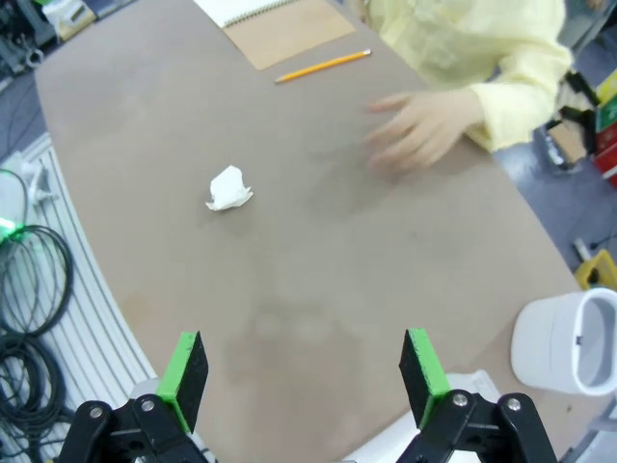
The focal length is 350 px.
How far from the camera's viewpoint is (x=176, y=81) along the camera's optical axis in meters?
0.511

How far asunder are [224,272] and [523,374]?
440mm

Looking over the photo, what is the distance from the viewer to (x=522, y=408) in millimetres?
81

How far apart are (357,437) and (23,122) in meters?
2.158

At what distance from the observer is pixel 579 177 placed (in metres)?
1.595

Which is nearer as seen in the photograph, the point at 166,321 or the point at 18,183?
the point at 166,321

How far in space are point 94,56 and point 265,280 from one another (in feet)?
1.808

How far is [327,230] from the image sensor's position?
46.2cm

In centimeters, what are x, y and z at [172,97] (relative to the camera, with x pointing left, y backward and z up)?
(22.0, -50.2, 22.9)

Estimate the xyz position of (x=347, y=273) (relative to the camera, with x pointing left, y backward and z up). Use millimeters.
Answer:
(-50, -449, -42)

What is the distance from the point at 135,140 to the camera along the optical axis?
0.480m

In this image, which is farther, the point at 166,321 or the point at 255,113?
the point at 255,113

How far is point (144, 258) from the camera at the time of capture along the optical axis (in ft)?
1.433

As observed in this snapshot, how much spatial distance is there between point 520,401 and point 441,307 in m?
0.383

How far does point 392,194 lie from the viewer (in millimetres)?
481

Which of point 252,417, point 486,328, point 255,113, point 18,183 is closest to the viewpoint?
point 252,417

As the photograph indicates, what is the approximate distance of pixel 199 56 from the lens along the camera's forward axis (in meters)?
0.526

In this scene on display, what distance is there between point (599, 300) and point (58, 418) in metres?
0.908

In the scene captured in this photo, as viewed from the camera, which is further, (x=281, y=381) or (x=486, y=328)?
(x=486, y=328)

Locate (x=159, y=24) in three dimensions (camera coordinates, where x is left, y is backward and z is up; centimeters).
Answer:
(29.0, -54.6, 42.0)

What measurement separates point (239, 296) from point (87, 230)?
25.2 cm

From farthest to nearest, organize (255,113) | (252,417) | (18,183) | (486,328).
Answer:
1. (18,183)
2. (255,113)
3. (486,328)
4. (252,417)

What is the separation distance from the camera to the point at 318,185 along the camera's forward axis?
0.477 metres
